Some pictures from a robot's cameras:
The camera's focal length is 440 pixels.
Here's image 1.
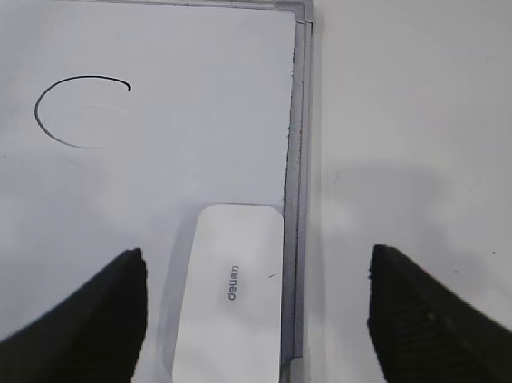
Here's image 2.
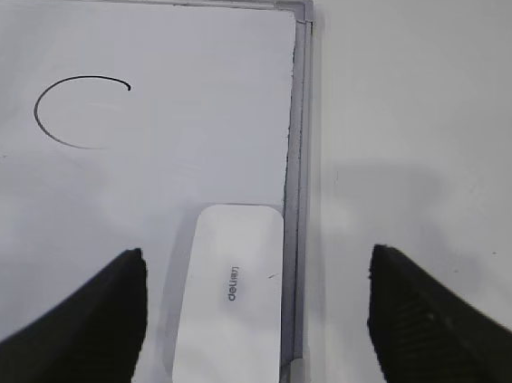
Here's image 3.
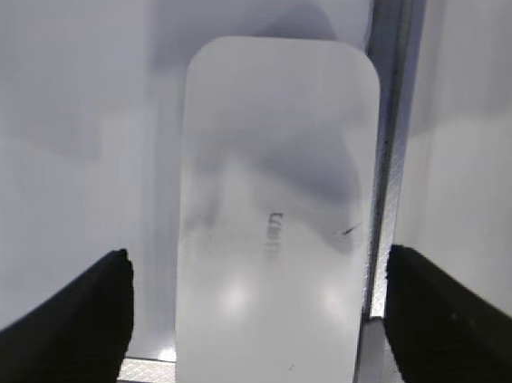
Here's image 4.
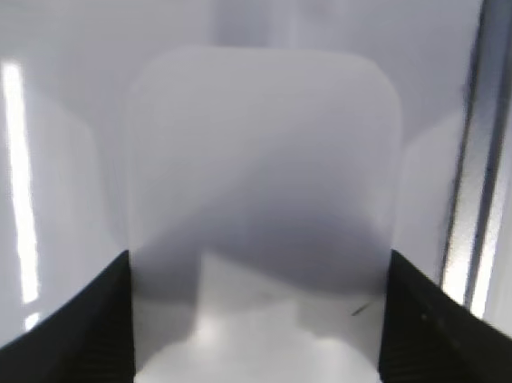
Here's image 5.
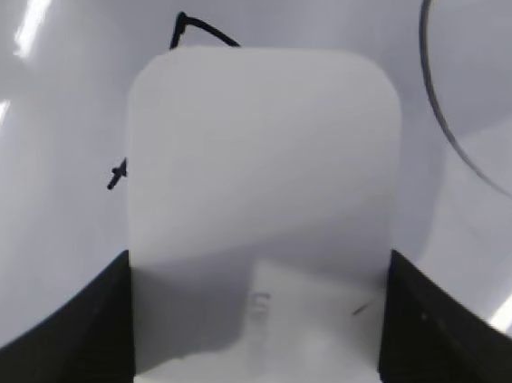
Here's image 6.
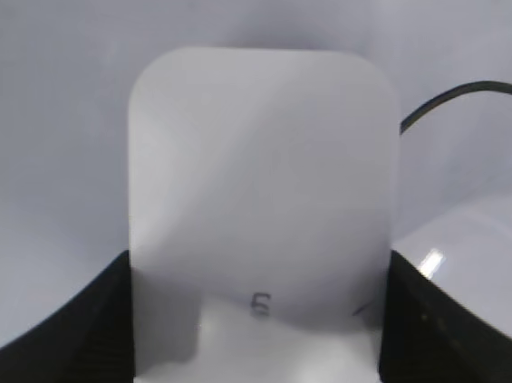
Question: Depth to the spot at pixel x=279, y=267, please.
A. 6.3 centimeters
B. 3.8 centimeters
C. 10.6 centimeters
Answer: C. 10.6 centimeters

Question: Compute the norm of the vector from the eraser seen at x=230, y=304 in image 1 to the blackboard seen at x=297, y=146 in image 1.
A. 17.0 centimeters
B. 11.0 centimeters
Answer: A. 17.0 centimeters

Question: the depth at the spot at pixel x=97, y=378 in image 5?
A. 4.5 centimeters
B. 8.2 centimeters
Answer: B. 8.2 centimeters

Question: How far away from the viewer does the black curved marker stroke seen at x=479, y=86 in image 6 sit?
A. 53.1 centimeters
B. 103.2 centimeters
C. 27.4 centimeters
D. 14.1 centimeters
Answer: D. 14.1 centimeters

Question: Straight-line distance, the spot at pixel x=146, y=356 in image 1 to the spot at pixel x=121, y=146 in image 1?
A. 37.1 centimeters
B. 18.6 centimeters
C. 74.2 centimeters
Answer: B. 18.6 centimeters

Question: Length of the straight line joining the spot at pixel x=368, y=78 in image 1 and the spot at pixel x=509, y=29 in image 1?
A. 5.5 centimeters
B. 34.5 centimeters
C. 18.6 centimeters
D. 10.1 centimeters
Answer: C. 18.6 centimeters

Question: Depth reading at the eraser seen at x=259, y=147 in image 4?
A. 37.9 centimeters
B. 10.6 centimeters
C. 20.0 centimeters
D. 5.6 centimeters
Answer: B. 10.6 centimeters

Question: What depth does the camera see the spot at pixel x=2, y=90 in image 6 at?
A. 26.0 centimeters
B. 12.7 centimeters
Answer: B. 12.7 centimeters

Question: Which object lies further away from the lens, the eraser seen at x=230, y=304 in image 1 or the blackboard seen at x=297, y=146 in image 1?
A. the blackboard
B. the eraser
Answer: A. the blackboard

